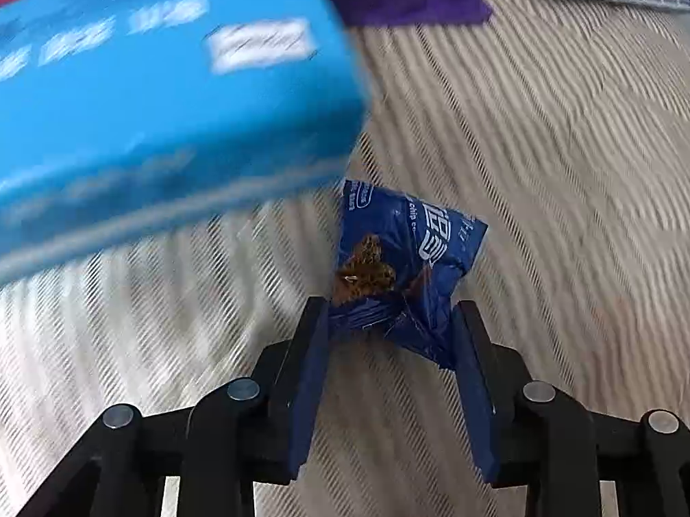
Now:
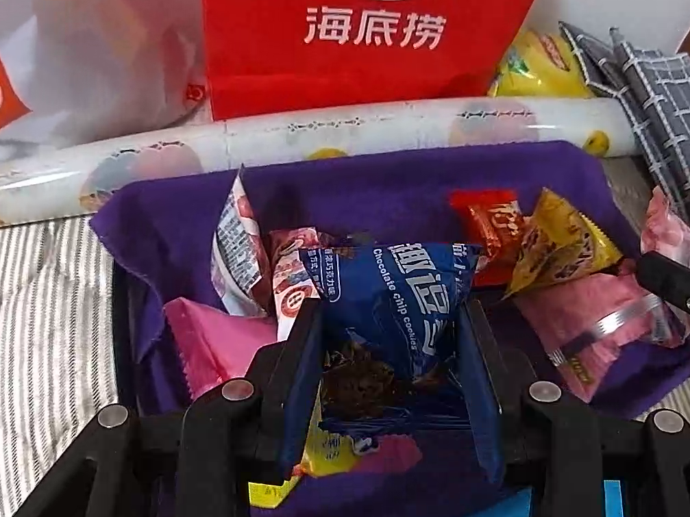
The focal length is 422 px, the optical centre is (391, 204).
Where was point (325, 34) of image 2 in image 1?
out of view
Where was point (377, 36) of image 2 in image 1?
out of view
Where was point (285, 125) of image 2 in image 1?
out of view
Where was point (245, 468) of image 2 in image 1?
on the gripper
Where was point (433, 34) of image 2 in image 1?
out of view
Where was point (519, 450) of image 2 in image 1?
on the gripper
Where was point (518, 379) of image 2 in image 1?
on the gripper
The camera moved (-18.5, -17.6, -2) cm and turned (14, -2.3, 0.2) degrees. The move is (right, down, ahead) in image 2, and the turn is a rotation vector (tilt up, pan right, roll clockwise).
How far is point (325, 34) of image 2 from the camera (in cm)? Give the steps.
Match in image 1: out of view, so can't triangulate
Estimated depth ≈ 25.7 cm
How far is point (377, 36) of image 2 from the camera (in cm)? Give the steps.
Match in image 1: out of view, so can't triangulate
Estimated depth ≈ 26.9 cm
